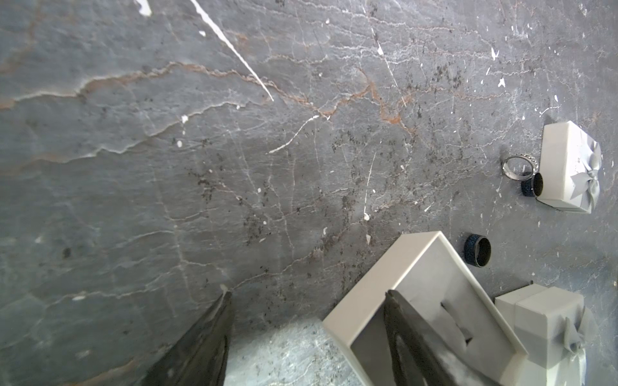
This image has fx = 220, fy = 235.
range the point at (104,348) to the point at (358,134) (cm): 13.9
lens-to-point at (364,41) distance (cm): 12.5
the point at (541,24) ↔ the point at (364,41) distance (cm): 23.7
3D distance between the point at (450,153) and the point at (383,258) (cm): 9.2
the point at (104,348) depth estimate (cm): 7.8
the point at (212,28)/the point at (358,134) closer to camera: point at (212,28)
proximity winner the point at (450,153) vs the point at (383,258): point at (383,258)
the point at (541,24) distance from lens (cm): 21.9
